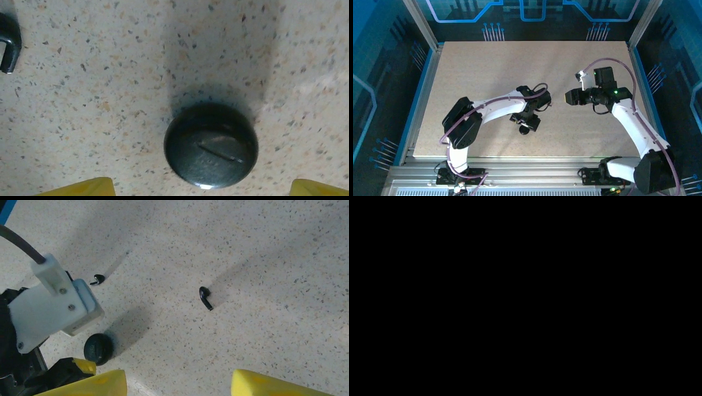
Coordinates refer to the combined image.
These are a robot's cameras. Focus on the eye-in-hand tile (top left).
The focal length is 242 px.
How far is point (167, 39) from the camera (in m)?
0.116
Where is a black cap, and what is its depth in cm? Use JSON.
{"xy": [211, 144], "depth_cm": 11.7}
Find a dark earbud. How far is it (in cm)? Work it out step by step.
Position in the image: (7, 44)
Endpoints: (10, 16), (10, 73)
Size in the image = 73 − 16 = 57 px
Real size ≈ 3.0 cm
Distance = focal length × real size ÷ size in the image = 242 × 3.0 ÷ 57 = 12.7 cm
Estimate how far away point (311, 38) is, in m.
0.109
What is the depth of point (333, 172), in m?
0.140
